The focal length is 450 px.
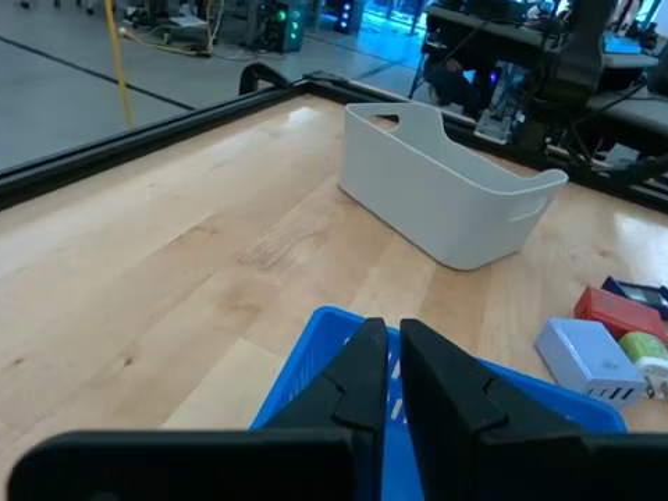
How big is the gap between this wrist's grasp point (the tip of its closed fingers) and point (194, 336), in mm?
200

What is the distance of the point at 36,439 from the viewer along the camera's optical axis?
20.9 cm

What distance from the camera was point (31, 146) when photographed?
86.98 inches

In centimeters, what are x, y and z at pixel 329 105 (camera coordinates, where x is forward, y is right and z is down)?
(74.0, -0.7, -23.8)

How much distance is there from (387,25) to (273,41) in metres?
1.42

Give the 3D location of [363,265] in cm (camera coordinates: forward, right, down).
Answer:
(37.9, 2.5, 1.2)

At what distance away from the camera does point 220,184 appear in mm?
442

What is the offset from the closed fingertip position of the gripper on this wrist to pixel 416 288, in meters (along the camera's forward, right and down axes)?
(0.258, 0.054, 0.011)

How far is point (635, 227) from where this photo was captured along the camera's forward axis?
0.58 m

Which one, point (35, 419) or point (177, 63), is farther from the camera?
point (177, 63)

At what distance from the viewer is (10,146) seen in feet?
7.12

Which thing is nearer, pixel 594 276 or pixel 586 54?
pixel 594 276

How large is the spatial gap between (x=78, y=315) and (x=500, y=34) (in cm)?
108.2

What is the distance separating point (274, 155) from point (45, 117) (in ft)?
8.38

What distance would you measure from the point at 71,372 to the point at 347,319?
149 millimetres

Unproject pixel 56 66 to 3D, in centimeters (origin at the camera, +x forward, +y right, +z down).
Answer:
(321.2, -194.5, -129.3)

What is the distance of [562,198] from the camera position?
619 millimetres

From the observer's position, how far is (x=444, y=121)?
0.76 meters

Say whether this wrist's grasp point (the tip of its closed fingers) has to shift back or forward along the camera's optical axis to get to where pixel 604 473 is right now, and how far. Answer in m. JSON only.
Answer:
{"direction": "back", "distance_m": 0.074}

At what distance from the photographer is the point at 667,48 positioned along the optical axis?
300 millimetres

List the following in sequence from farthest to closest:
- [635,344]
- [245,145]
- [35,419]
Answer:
[245,145] > [635,344] > [35,419]

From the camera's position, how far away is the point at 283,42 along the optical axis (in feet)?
15.80

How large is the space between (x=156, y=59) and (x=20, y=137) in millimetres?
1910

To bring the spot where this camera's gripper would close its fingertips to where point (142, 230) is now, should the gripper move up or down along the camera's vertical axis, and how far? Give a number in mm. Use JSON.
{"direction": "up", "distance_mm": 36}

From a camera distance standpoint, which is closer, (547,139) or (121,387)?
(121,387)

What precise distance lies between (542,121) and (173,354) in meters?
0.64

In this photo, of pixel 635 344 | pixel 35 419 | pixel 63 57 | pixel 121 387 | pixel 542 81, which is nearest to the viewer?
pixel 35 419
